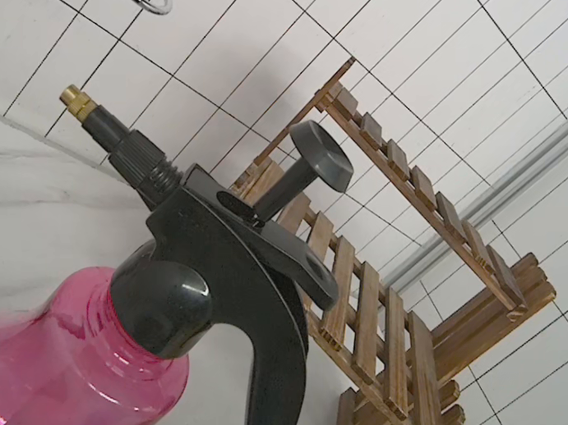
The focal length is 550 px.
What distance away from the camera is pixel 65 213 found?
567 mm

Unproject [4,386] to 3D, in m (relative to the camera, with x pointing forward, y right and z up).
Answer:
(0.249, -0.124, -0.071)

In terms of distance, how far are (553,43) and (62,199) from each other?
29.07 inches

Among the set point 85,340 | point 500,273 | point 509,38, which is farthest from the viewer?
point 509,38

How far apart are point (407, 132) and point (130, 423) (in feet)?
2.28

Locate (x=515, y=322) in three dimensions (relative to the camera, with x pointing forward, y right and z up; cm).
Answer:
(58.1, 23.0, -9.9)

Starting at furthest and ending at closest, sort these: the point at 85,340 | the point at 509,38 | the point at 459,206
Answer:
the point at 459,206, the point at 509,38, the point at 85,340

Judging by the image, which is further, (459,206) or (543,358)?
(459,206)

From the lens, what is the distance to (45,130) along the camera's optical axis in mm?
622

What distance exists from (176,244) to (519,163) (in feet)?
2.82

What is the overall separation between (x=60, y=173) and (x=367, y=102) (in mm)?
431

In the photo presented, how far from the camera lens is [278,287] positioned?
25.1 centimetres

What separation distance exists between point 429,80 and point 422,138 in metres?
0.10

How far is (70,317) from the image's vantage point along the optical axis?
0.817ft

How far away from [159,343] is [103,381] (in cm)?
2.8

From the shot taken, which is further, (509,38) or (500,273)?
(509,38)

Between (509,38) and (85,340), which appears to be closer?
(85,340)

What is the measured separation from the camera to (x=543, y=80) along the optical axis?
90.1cm

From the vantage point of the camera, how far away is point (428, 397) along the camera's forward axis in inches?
22.26

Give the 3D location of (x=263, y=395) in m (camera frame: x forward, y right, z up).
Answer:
(0.259, -0.010, -0.075)

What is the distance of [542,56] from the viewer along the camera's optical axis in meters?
0.86

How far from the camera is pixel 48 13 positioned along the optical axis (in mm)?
529

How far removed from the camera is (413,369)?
599mm
